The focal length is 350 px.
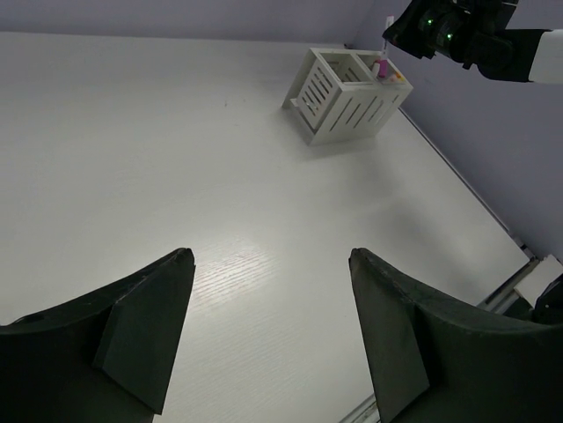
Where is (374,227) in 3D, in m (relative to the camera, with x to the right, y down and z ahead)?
(0.150, 0.019, 0.573)

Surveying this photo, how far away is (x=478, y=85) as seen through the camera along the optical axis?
29.06 inches

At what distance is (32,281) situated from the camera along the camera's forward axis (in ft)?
1.128

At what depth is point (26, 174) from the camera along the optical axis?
0.401 m

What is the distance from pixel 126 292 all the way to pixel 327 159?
56.0 cm

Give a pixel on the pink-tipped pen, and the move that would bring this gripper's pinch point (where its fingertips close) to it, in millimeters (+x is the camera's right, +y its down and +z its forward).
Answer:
[383,64], offset (193, -299, 489)

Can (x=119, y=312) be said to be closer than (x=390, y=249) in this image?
Yes

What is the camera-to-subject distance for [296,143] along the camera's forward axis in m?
0.619

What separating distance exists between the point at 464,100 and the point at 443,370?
2.787 feet

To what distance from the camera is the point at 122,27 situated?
1.999 ft

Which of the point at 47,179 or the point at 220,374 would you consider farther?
the point at 47,179

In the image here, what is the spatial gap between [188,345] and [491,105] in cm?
75.7

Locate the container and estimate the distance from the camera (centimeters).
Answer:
(339,115), 58.6 centimeters

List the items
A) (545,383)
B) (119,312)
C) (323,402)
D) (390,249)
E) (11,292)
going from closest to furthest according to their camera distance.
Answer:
(545,383)
(119,312)
(11,292)
(323,402)
(390,249)

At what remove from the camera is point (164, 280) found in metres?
0.115

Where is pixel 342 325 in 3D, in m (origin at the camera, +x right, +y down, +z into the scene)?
(0.077, 0.142, 0.448)

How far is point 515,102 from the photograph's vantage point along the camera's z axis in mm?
694

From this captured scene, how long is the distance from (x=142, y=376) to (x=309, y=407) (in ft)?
1.082

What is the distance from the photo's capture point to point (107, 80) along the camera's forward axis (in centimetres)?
53.2
